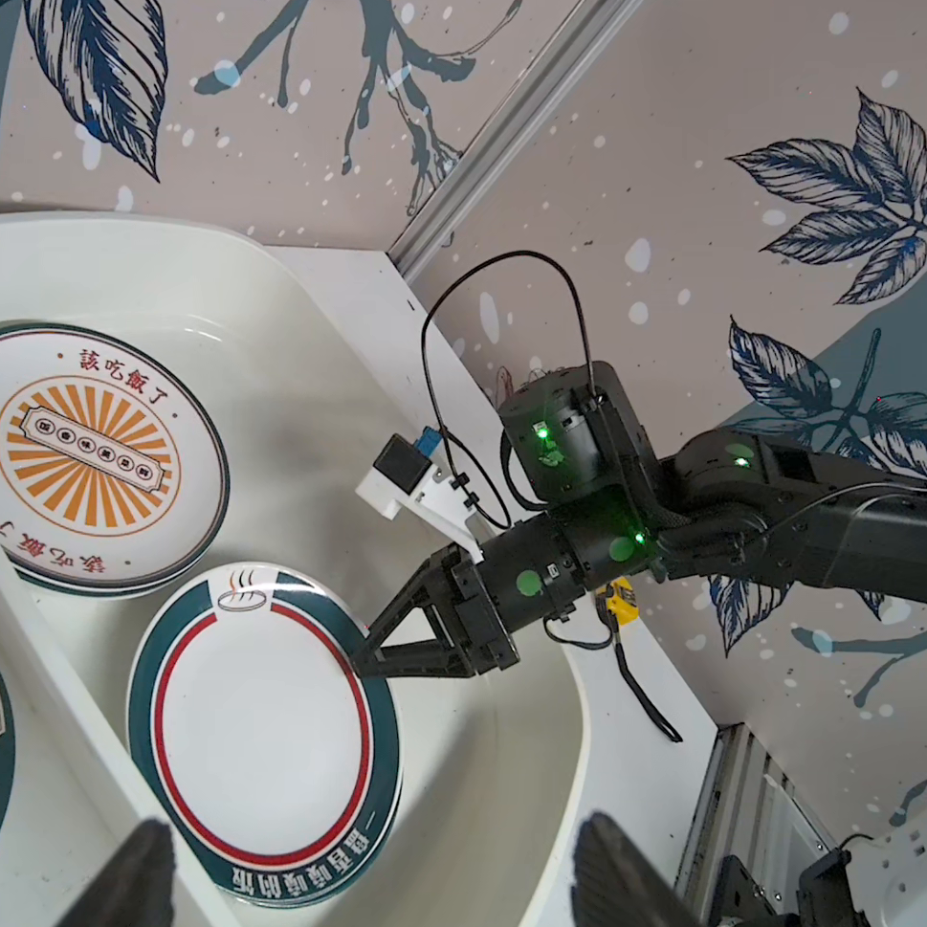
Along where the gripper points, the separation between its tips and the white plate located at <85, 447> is 12.3 inches.
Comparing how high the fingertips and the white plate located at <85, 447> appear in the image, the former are lower.
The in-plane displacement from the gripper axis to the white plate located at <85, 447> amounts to 7.2 inches left and 3.2 inches down.
